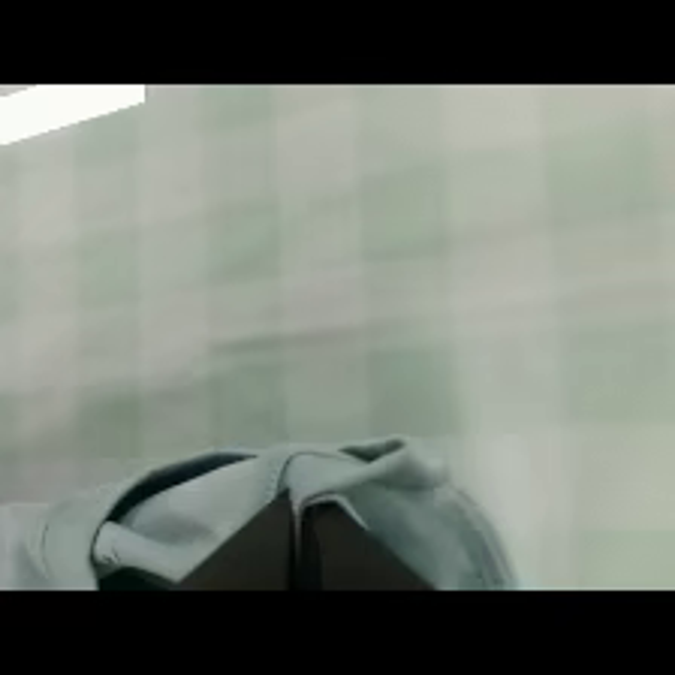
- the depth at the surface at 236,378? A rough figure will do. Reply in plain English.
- The surface at 236,378 has a depth from the camera of 32 cm.
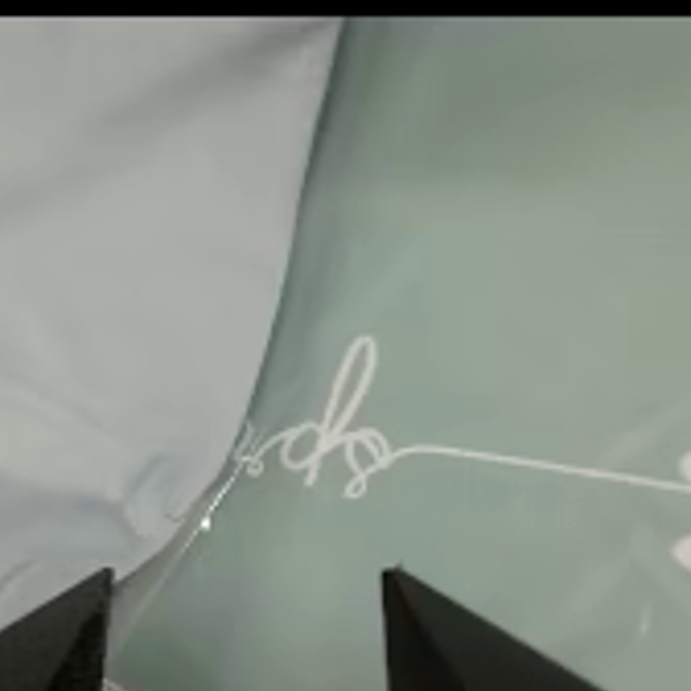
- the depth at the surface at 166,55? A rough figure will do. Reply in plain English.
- The surface at 166,55 has a depth from the camera of 22 cm.
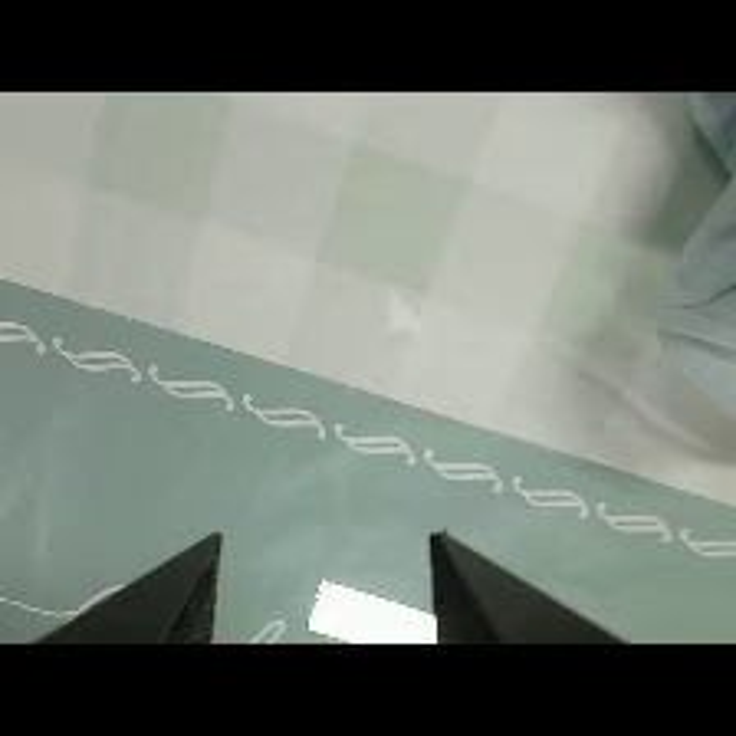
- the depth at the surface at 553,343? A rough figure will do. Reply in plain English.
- The surface at 553,343 has a depth from the camera of 27 cm.
